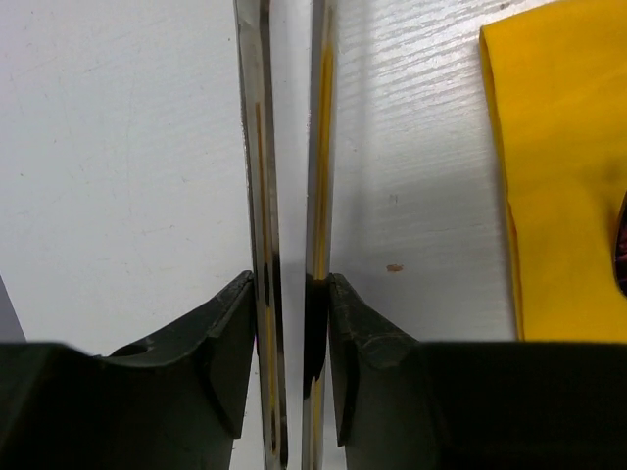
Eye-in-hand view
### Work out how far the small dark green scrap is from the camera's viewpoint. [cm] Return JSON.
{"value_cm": null}

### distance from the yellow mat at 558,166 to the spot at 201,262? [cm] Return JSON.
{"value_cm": 15.6}

